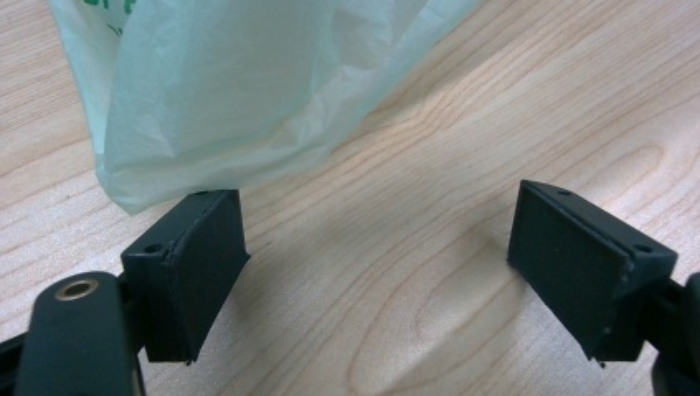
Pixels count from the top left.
**What's nearer the camera in this picture, the point at (669, 286) or the point at (406, 266)?**
the point at (669, 286)

**Depth check: which is nearer the camera, the point at (177, 233) or the point at (375, 81)?**
the point at (177, 233)

**distance from the point at (669, 286) to the point at (406, 266)? In centimetres, please.**
approximately 5.6 cm

**What's the z-distance of the point at (156, 83) from the camera? In centimetres, please.**
approximately 6.9 cm

**is the point at (458, 124) behind the point at (583, 256) depth-wise
True or false?**
true

